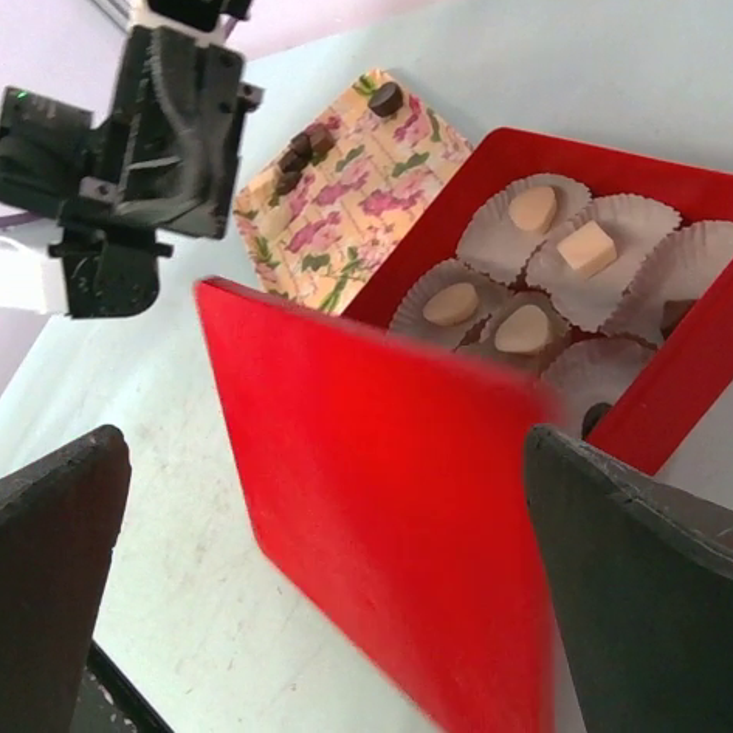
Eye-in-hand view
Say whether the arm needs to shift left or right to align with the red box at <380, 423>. From what I can see, right.
